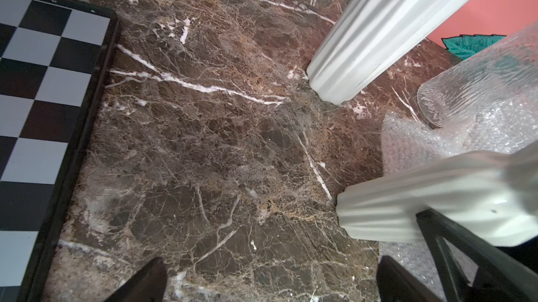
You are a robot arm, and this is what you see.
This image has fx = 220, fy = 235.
- If one sentence says the checkerboard near (40, 41) is not left of centre and another says the checkerboard near (40, 41) is not right of centre, which sentence is correct, the first or the second?
A: the second B: the first
- A
- In which direction, right or left, would the checkerboard near (40, 41) travel across the frame if it were brought toward the middle?
A: left B: right
- B
